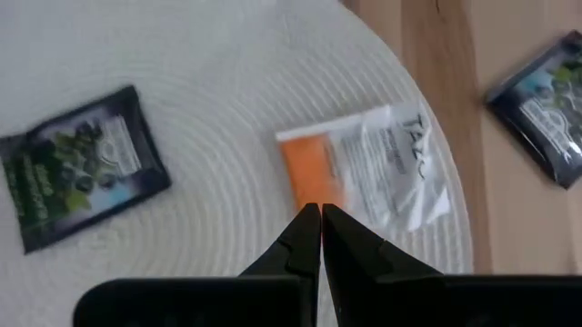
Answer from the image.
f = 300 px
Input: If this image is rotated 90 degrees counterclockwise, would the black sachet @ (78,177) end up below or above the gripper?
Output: below
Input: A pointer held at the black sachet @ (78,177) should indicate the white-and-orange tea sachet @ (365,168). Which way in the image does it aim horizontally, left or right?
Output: right
